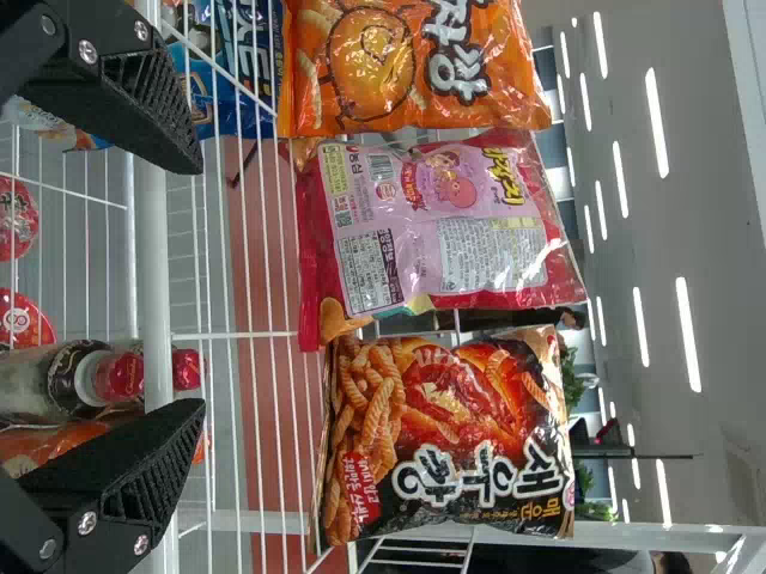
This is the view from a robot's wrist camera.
Operator: I'm curious how long the black-and-orange bag at pixel (449, 435) is. [meters]
Robot: 0.192
Operator: Any idea how wide the black-and-orange bag at pixel (449, 435) is (meters)?
Robot: 0.128
Operator: What's the distance from my viewpoint to the pink bag at pixel (419, 227) (meters)?
Robot: 0.345
